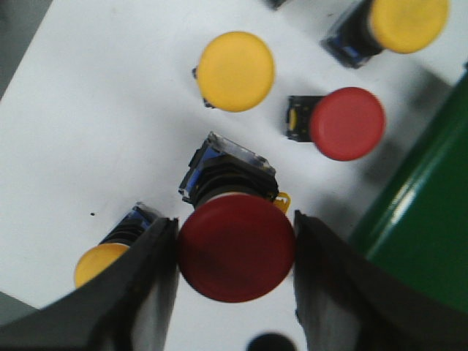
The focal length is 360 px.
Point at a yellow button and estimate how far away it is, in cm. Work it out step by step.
Position in the image: (236, 66)
Edges: (207, 100), (264, 43)
Size in the image = sqrt((264 - 207)^2 + (100 - 43)^2) = 81 px
Actual size ≈ 3.9 cm
Distance from the camera = focal length * actual size / size in the image = 360 * 3.9 / 81 = 17.3 cm
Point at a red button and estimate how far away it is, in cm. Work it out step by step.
Position in the image: (236, 243)
Edges: (178, 248), (295, 248)
Size in the image = 295 - 178 = 117 px
Actual size ≈ 3.8 cm
Distance from the camera = focal length * actual size / size in the image = 360 * 3.8 / 117 = 11.7 cm
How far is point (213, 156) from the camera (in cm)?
18.5
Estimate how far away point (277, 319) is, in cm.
28.4
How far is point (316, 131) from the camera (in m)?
0.183
